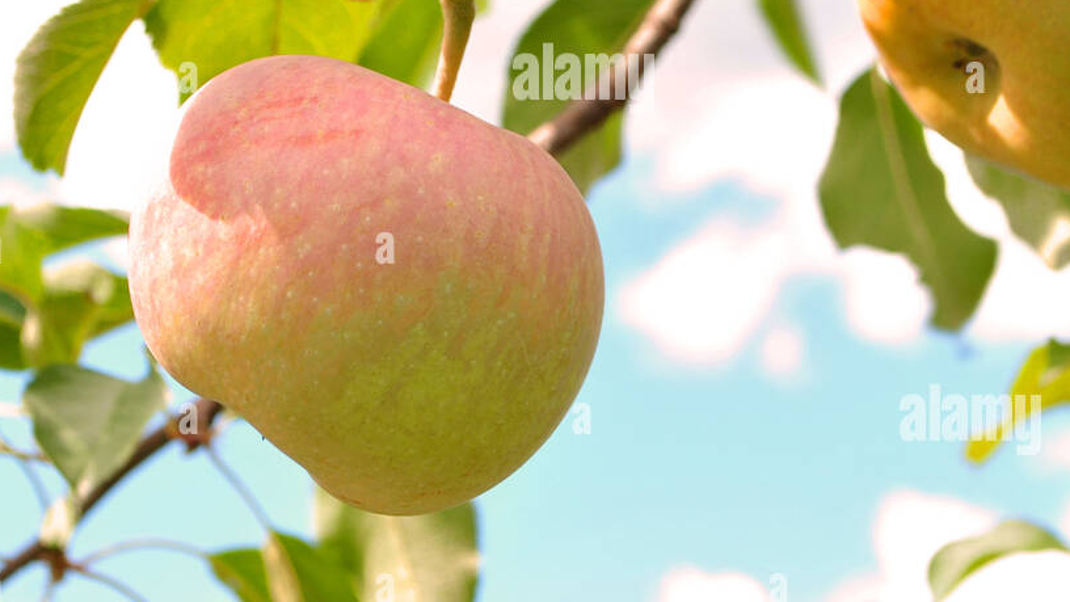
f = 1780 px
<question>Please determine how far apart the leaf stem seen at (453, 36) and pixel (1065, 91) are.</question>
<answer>About 10.6 cm</answer>
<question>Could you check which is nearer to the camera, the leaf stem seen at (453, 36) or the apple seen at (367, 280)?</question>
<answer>The apple</answer>
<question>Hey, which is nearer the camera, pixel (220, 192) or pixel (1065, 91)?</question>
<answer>Pixel (220, 192)</answer>
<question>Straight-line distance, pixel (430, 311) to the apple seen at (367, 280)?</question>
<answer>About 1.0 cm</answer>
